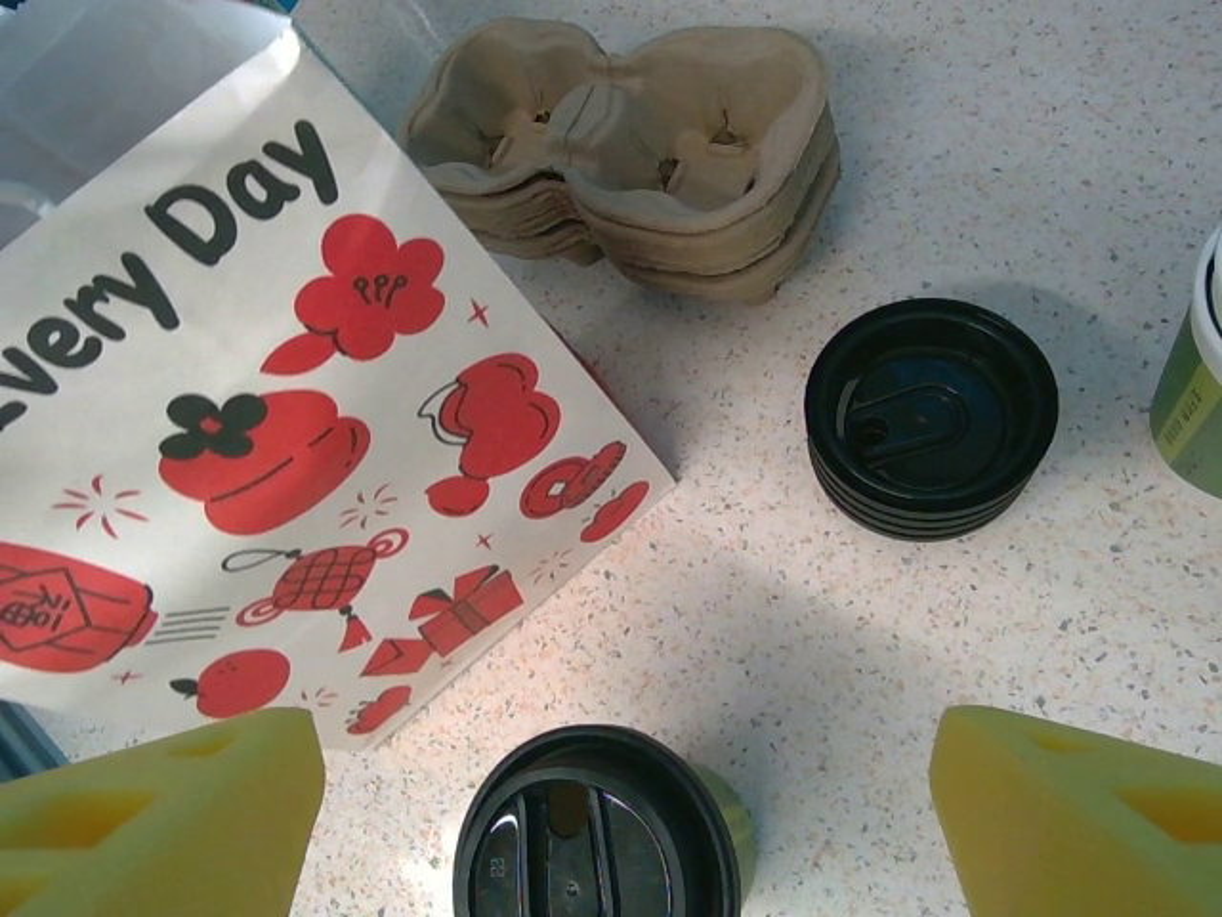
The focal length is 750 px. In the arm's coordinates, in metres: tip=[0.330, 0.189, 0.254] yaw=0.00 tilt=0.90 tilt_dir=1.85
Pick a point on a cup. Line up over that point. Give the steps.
Cup: at (1186, 419)
Spot straight below the gripper: (826, 764)
Error right in the image ~ 0.136 m
Error up in the image ~ 0.105 m
Image right, in the arm's axes = (cos(yaw), sin(yaw)) = (cos(0.00), sin(0.00)) = (1.000, 0.000)
Image up, in the arm's axes = (-sin(yaw), cos(yaw)) = (0.000, 1.000)
Move = error right * image right + error up * image up = 0.136 * (1.000, 0.000) + 0.105 * (0.000, 1.000) = (0.136, 0.105) m
Target = tip + move = (0.330, 0.189) + (0.136, 0.105) = (0.466, 0.294) m
Length of the move = sqrt(0.136**2 + 0.105**2) = 0.172 m
Lined up before moving (within 0.02 m)? 0.172 >= 0.02, so no
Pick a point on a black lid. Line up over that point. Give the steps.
Black lid: at (592, 822)
Spot straight below the gripper: (826, 764)
Error right in the image ~ -0.055 m
Error up in the image ~ -0.016 m
Image right, in the arm's axes = (cos(yaw), sin(yaw)) = (cos(0.00), sin(0.00)) = (1.000, 0.000)
Image up, in the arm's axes = (-sin(yaw), cos(yaw)) = (0.000, 1.000)
Move = error right * image right + error up * image up = -0.055 * (1.000, 0.000) + (-0.016) * (0.000, 1.000) = (-0.055, -0.016) m
Target = tip + move = (0.330, 0.189) + (-0.055, -0.016) = (0.275, 0.173) m
Length of the move = sqrt((-0.055)**2 + (-0.016)**2) = 0.057 m
Lined up before moving (within 0.02 m)? 0.057 >= 0.02, so no
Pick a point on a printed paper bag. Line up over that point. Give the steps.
Printed paper bag: at (308, 457)
Spot straight below the gripper: (826, 764)
Error right in the image ~ -0.123 m
Error up in the image ~ 0.086 m
Image right, in the arm's axes = (cos(yaw), sin(yaw)) = (cos(0.00), sin(0.00)) = (1.000, 0.000)
Image up, in the arm's axes = (-sin(yaw), cos(yaw)) = (0.000, 1.000)
Move = error right * image right + error up * image up = -0.123 * (1.000, 0.000) + 0.086 * (0.000, 1.000) = (-0.123, 0.086) m
Target = tip + move = (0.330, 0.189) + (-0.123, 0.086) = (0.207, 0.275) m
Length of the move = sqrt((-0.123)**2 + 0.086**2) = 0.150 m
Lined up before moving (within 0.02 m)? 0.150 >= 0.02, so no
